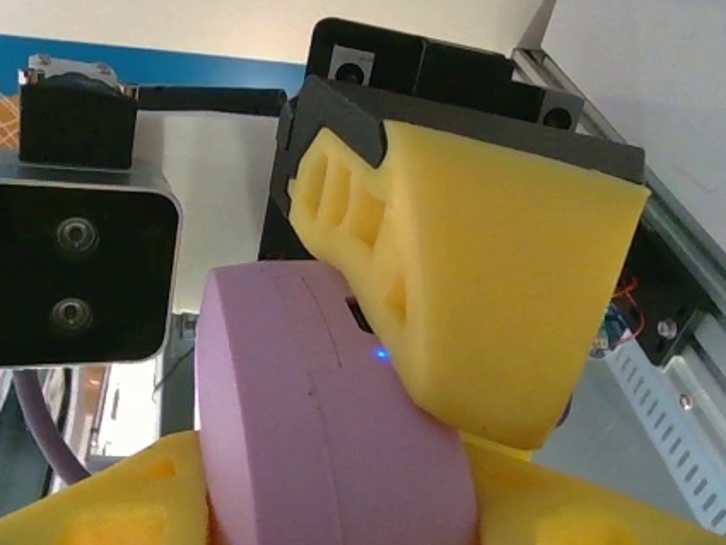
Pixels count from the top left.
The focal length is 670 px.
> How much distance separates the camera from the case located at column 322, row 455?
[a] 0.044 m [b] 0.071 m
[b]
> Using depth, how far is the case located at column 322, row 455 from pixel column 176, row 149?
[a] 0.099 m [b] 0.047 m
[a]
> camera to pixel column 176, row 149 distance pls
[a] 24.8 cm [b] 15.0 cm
[b]
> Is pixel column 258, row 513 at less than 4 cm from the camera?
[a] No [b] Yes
[a]
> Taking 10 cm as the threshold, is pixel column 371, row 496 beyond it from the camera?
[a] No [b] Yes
[a]
